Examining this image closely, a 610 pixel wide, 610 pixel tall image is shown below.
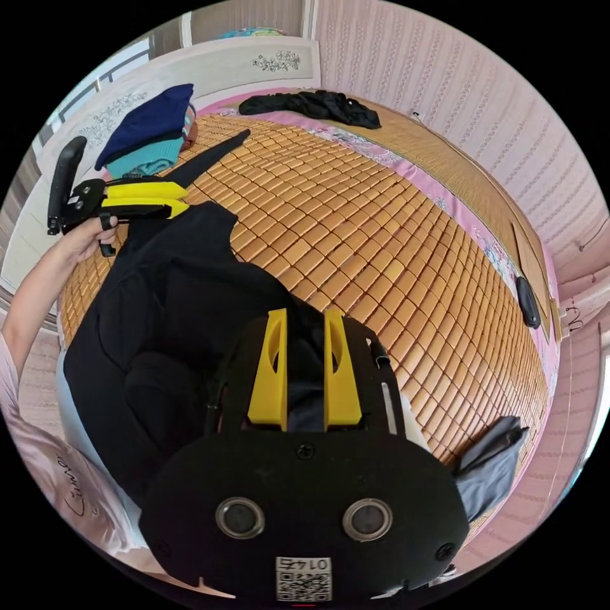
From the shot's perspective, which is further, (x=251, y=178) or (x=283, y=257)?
(x=251, y=178)

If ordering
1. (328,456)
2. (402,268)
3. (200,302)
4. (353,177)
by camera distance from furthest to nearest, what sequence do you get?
(353,177) > (402,268) > (200,302) > (328,456)

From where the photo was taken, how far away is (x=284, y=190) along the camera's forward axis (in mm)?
250

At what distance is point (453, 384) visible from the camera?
17.4 centimetres

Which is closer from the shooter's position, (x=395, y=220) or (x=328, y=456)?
(x=328, y=456)

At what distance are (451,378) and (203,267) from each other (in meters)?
0.346

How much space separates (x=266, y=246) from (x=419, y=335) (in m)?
0.220

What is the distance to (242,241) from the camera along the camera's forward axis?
0.707ft

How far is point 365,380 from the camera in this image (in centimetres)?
7.0

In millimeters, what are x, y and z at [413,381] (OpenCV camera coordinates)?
(126, 82, 174)

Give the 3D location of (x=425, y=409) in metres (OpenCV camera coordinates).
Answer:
(0.144, 0.117, 0.164)

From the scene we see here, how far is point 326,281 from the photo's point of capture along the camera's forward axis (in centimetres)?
20.4

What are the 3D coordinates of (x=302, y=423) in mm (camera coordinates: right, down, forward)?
(-1, 107, 150)

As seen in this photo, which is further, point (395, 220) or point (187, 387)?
point (395, 220)

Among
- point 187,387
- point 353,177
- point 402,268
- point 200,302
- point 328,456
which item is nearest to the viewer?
point 328,456

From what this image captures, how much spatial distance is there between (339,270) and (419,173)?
39.6 cm

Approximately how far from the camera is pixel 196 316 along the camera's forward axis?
0.573 ft

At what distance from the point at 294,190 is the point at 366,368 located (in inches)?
11.15

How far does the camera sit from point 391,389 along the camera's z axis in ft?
0.219

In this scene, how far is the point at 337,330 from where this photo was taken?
96mm

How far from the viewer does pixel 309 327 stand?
0.176 m

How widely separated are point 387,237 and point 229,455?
28.2 cm
